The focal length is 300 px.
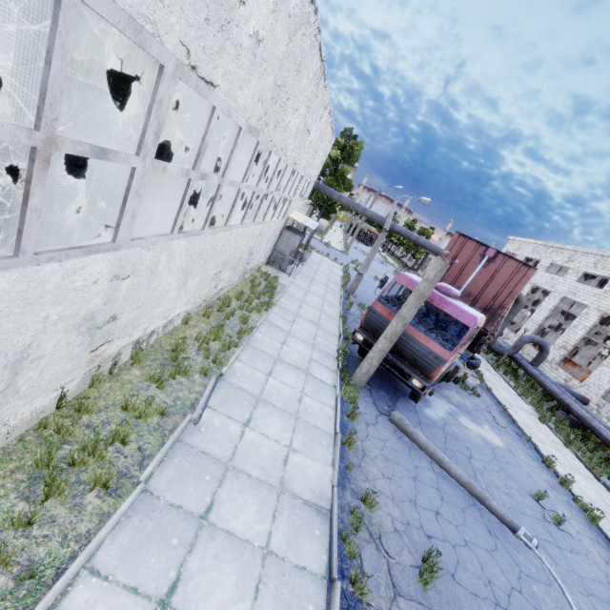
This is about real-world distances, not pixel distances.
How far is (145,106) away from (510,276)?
470 inches

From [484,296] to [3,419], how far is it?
13221mm

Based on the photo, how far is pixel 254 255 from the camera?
43.8ft

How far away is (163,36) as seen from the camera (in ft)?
10.5

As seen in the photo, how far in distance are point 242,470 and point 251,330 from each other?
464 centimetres

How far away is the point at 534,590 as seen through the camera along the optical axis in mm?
6035

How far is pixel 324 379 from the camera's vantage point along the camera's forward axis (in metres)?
9.23

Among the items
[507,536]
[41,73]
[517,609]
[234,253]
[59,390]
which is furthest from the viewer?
[234,253]

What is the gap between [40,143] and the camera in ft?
8.55

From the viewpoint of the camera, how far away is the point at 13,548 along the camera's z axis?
122 inches

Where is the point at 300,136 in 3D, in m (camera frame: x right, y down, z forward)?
(-0.15, -5.86, 10.62)

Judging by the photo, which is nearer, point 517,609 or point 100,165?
point 517,609

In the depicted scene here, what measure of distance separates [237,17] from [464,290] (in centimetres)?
1114

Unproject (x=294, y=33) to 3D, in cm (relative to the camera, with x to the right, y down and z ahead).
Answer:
(-20, -546, 614)

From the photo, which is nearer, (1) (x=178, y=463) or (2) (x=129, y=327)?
(1) (x=178, y=463)

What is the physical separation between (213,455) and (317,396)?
11.9ft

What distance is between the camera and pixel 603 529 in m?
9.05

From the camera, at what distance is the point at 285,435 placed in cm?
654

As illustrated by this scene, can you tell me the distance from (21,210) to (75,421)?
11.3 ft

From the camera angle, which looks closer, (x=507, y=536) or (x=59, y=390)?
(x=59, y=390)

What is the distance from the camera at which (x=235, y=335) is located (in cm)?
910

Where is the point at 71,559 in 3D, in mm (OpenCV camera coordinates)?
(-2595, 2829, 3396)

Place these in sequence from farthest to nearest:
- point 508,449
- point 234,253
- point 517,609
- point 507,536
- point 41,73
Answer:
point 508,449 > point 234,253 > point 507,536 > point 517,609 > point 41,73
